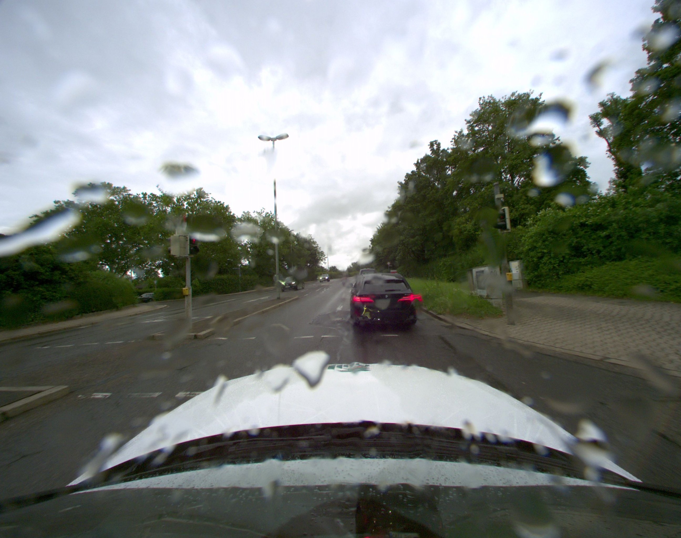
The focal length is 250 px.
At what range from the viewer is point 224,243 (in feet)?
109

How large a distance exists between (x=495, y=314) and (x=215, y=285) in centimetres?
3378

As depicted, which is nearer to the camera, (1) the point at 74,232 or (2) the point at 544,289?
(2) the point at 544,289

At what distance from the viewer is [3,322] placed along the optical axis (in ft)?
33.2

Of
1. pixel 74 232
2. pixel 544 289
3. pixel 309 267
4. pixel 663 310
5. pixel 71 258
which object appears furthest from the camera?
pixel 309 267

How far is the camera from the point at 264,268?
135ft

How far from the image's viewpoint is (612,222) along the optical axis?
9823 millimetres

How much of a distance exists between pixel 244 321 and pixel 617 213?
14.1m

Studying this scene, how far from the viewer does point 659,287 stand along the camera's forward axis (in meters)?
7.73

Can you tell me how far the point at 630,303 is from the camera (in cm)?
746

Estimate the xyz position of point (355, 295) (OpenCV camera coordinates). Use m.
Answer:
(0.26, 0.68, 6.31)

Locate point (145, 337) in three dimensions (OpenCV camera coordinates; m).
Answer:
(-5.45, 1.88, 6.97)

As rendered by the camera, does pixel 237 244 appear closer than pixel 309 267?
Yes

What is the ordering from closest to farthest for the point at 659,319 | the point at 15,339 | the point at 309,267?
the point at 659,319 → the point at 15,339 → the point at 309,267

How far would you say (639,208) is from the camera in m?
9.65

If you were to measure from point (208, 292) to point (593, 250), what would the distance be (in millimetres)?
36531

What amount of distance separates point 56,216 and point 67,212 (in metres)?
1.85

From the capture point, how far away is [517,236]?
1358 cm

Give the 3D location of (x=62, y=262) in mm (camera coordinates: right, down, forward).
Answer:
(-13901, -243, 12515)

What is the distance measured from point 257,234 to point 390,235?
79.3 ft

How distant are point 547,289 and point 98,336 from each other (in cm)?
1699

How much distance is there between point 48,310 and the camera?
11.8 metres

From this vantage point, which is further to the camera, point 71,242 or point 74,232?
point 74,232
